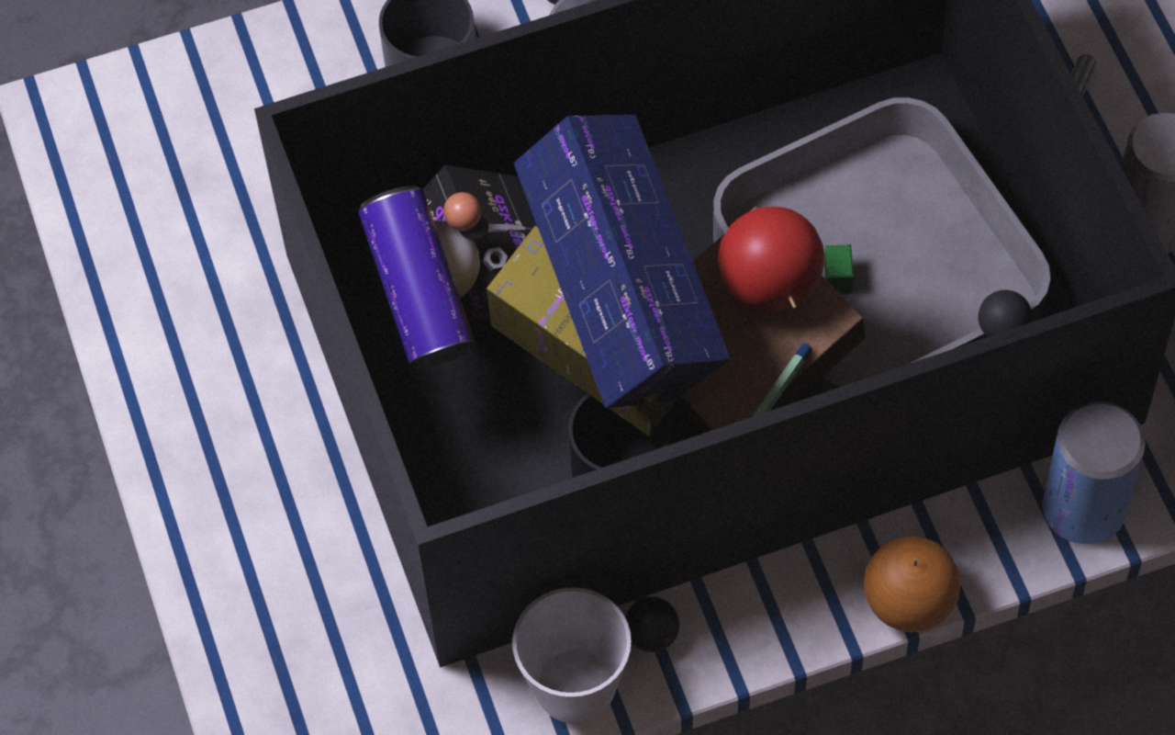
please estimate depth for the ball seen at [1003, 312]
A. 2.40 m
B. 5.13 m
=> A. 2.40 m
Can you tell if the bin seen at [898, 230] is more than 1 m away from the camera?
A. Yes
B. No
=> A. Yes
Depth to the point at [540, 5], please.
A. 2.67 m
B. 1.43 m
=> A. 2.67 m
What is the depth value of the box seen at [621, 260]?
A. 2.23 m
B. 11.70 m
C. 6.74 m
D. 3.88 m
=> A. 2.23 m
